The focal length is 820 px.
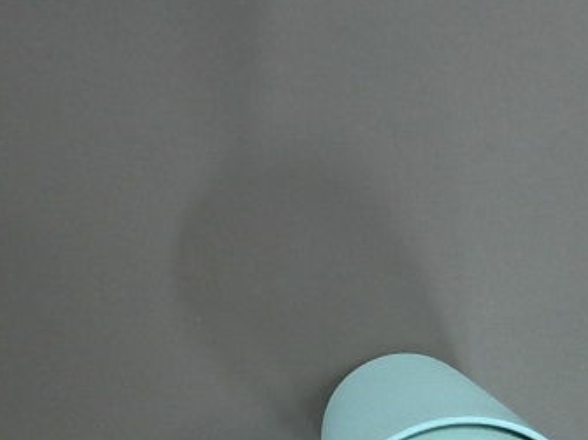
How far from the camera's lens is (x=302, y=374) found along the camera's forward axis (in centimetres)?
28.0

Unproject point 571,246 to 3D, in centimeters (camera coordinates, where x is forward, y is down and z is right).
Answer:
(27.8, 0.9, 9.4)

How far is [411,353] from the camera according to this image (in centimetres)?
28.1

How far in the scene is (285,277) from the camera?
0.27 metres

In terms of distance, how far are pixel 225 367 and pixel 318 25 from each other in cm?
11.8

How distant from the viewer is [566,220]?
0.908 feet

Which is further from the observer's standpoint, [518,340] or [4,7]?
[518,340]

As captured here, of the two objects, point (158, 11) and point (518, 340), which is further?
point (518, 340)

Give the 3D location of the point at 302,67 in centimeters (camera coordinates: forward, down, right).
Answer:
(26.3, -4.9, 0.3)

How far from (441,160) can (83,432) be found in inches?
6.04

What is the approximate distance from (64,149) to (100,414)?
0.299 feet

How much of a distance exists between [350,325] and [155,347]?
0.07 metres

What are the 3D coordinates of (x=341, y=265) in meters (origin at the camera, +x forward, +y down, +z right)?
(0.275, 0.015, 0.016)

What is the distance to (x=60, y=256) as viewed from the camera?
269 millimetres

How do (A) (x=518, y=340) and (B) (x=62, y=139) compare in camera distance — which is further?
(A) (x=518, y=340)

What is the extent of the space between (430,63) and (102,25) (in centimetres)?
10.4

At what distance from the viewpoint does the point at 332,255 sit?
274mm

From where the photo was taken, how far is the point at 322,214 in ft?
0.89

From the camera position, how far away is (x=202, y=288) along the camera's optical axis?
0.27m

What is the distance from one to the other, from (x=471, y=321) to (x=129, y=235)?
12.0 cm

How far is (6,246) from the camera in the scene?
267 millimetres
